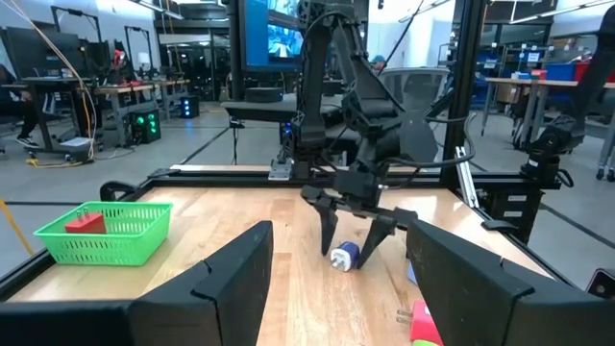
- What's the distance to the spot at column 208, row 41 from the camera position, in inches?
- 201.4in.
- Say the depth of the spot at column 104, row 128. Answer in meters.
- 4.348m or so.
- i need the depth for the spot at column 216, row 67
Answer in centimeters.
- It's 528.1cm away.
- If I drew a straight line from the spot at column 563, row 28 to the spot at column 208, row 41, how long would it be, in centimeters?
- ~515.5cm
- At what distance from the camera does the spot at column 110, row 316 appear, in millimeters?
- Its depth is about 35mm.
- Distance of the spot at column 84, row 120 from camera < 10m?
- yes
